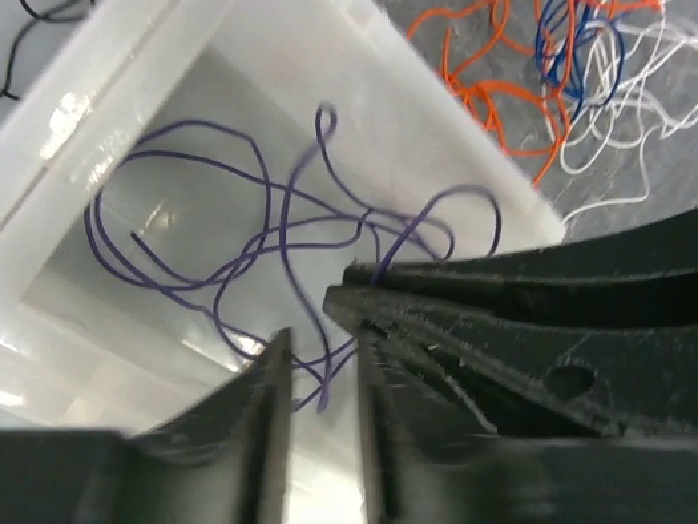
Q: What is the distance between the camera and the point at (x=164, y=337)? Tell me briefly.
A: The camera is separated from the point at (x=164, y=337) by 19.2 centimeters.
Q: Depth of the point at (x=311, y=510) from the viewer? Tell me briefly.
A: The point at (x=311, y=510) lies at roughly 21.7 centimeters from the camera.
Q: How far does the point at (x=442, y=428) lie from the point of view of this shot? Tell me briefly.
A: Along the camera's viewing axis, the point at (x=442, y=428) is 8.1 centimeters out.
